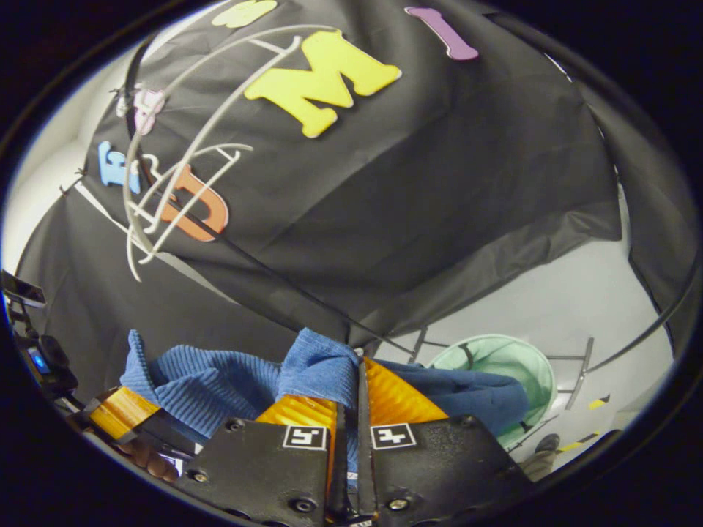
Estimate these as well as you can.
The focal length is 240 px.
The point at x=534, y=196 sits deeper in the scene than the point at x=392, y=113, by 8.5 inches.
Measured from the camera, the point at x=286, y=298 is 41.4 inches away.
The z-distance from the camera to the point at x=331, y=297 is 41.6 inches.
In camera coordinates, the point at x=424, y=345 has a depth of 43.2 inches.
The camera sees the point at x=372, y=218 at a depth of 29.9 inches.
The camera sees the point at x=334, y=165 at a depth of 24.3 inches.
The point at x=286, y=298 lies at a distance from the point at x=334, y=165 of about 27.9 inches.
The distance from the point at x=424, y=345 to the point at x=331, y=297 is 21.9 inches.
